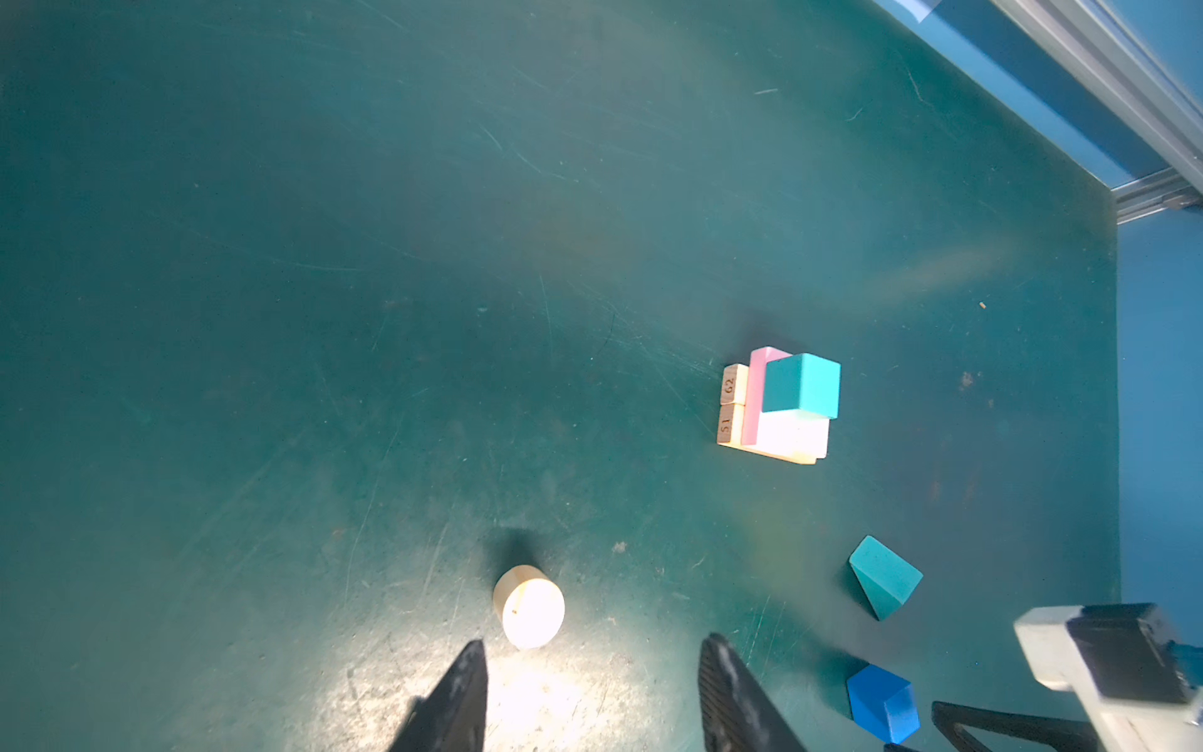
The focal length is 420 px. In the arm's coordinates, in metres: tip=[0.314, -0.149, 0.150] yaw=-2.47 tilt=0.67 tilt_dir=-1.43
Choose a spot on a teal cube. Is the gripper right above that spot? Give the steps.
Teal cube: pixel (802, 386)
Going straight down, the gripper lands at: (490, 538)
Offset right in the picture ≈ 0.161 m
Offset up in the picture ≈ 0.077 m
Picture right, in the arm's axes = (cos(yaw), sin(yaw)) = (cos(-2.47), sin(-2.47)) = (-0.783, -0.622)
Picture up, in the arm's axes = (-sin(yaw), cos(yaw)) = (0.622, -0.783)
Move = offset right × picture right + offset up × picture up = 0.161 × (-0.783, -0.622) + 0.077 × (0.622, -0.783) = (-0.078, -0.160) m
Goal = tip + move = (0.314, -0.149) + (-0.078, -0.160) = (0.236, -0.309) m
Distance to move = √((-0.078)² + (-0.160)²) = 0.178 m
Lined up (within 0.02 m)? 0.178 ≥ 0.02, so no
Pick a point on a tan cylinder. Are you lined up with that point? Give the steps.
Tan cylinder: pixel (528, 606)
Going straight down, the gripper lands at: (490, 538)
Offset right in the picture ≈ 0.014 m
Offset up in the picture ≈ -0.025 m
Picture right, in the arm's axes = (cos(yaw), sin(yaw)) = (cos(-2.47), sin(-2.47)) = (-0.783, -0.622)
Picture up, in the arm's axes = (-sin(yaw), cos(yaw)) = (0.622, -0.783)
Move = offset right × picture right + offset up × picture up = 0.014 × (-0.783, -0.622) + (-0.025) × (0.622, -0.783) = (-0.027, 0.011) m
Goal = tip + move = (0.314, -0.149) + (-0.027, 0.011) = (0.287, -0.138) m
Distance to move = √((-0.027)² + 0.011²) = 0.029 m
Lined up (within 0.02 m)? 0.029 ≥ 0.02, so no
